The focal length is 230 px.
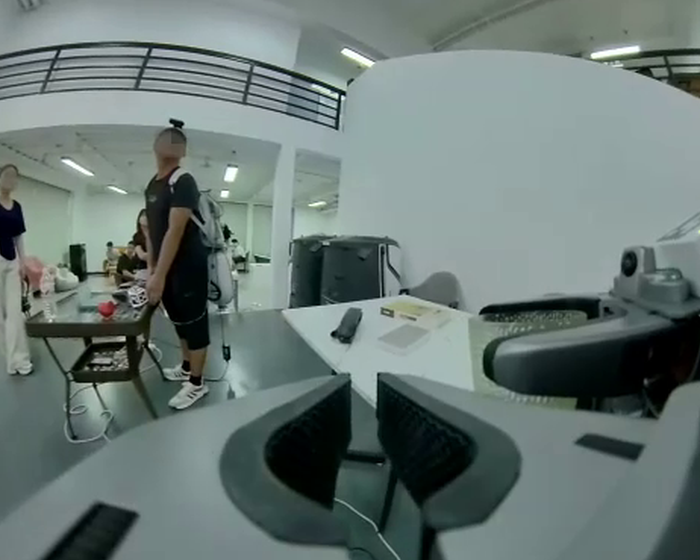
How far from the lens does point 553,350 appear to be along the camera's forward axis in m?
0.081

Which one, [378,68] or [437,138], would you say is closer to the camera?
[437,138]

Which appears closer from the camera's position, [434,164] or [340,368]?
[340,368]

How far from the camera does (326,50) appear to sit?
366.1 centimetres

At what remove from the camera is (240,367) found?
178.7cm

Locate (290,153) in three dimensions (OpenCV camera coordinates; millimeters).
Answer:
(-867, -1787, 2920)

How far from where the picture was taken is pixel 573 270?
3.659ft

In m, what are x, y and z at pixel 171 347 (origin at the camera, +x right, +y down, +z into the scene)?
(-1.734, 0.681, 1.903)

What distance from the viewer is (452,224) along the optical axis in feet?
6.118

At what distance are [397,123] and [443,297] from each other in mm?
2052

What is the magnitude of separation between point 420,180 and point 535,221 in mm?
1176

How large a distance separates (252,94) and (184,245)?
287.8cm

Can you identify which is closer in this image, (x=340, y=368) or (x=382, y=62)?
(x=340, y=368)

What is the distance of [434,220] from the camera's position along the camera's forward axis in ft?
6.643

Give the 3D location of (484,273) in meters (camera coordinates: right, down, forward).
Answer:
(1.068, -0.043, 1.657)

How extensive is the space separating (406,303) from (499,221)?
3.842 feet

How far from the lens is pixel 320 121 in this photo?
3198 mm

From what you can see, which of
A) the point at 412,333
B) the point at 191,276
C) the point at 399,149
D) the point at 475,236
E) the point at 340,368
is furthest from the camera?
the point at 399,149

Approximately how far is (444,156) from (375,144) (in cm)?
114.9

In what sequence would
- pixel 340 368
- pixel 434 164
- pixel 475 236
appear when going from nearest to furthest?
pixel 340 368 → pixel 475 236 → pixel 434 164

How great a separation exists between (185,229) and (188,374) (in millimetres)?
1038

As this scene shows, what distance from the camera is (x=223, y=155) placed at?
351.7 centimetres

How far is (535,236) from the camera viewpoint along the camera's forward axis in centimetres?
130.7
